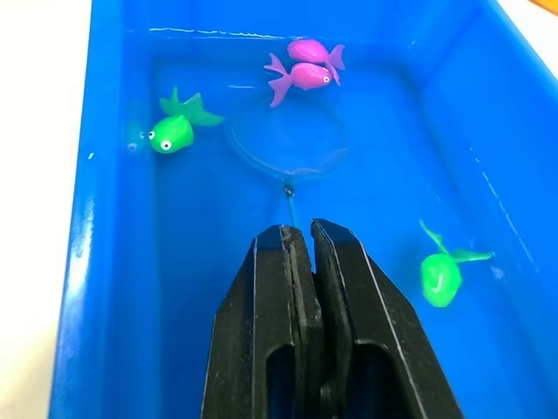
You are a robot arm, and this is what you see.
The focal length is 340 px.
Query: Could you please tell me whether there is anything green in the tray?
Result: Yes, there is.
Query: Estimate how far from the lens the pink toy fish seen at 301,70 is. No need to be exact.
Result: The depth is 19 centimeters.
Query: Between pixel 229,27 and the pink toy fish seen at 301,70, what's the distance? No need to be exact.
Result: That's roughly 5 centimeters.
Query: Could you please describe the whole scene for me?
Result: A blue tray sits on a pale surface, with green and pink toy fish inside it. A dark gripper reaches in from the bottom of the view, and a thin, clear hoop with a handle extends in front of it towards the pink fish.
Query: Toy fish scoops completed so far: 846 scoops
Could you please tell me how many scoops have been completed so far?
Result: 846 scoops
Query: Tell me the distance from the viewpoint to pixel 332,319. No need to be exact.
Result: Its depth is about 6 centimeters.
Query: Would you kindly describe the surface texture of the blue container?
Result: Smooth and shiny
